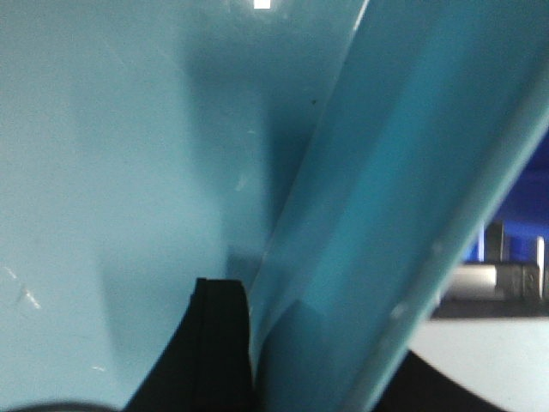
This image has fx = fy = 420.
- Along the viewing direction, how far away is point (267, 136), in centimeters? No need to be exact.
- 13 cm
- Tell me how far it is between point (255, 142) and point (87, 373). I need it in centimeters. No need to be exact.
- 10 cm
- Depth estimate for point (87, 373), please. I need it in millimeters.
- 154 mm
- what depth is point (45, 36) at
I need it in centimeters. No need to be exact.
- 11 cm
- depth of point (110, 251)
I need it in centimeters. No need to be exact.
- 14 cm
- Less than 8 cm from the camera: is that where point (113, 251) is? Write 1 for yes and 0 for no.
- 0
